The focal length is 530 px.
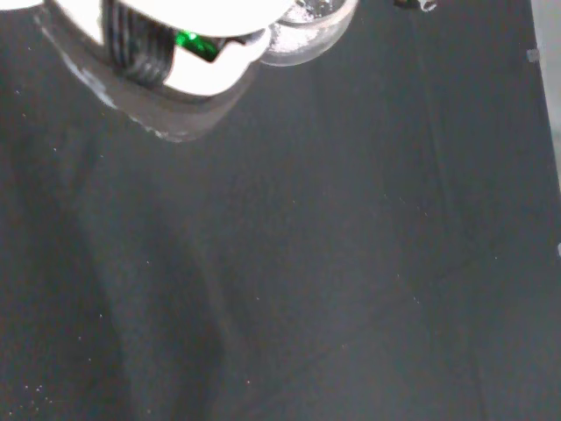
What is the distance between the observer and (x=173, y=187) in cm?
37.5

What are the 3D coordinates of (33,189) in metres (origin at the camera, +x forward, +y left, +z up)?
(0.313, 0.144, 0.013)

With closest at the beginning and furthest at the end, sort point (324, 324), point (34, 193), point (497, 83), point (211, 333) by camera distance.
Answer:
point (34, 193) < point (211, 333) < point (324, 324) < point (497, 83)

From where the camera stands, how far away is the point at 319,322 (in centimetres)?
46.7

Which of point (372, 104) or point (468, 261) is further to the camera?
point (468, 261)

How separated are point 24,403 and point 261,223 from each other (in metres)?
0.203

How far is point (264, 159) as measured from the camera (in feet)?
1.416

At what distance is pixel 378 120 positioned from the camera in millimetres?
533

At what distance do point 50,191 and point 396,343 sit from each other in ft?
1.195

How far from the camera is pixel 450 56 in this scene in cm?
62.8

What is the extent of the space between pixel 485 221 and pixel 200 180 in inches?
16.56

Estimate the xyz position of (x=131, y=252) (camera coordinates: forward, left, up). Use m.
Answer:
(0.352, 0.099, -0.027)

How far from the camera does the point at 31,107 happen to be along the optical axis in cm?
31.4

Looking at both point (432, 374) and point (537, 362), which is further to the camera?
point (537, 362)

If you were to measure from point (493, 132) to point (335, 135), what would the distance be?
303 mm

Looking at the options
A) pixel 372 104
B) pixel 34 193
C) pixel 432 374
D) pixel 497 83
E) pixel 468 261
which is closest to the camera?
pixel 34 193

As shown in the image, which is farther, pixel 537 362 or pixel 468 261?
pixel 537 362

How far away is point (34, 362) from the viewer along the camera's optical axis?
0.310 m

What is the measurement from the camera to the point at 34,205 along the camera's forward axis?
1.027ft

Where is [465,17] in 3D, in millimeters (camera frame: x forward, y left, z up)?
(655, -222, 234)

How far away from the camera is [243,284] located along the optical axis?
413mm

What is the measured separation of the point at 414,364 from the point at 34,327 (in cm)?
38.4

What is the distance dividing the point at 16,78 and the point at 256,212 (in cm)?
19.1
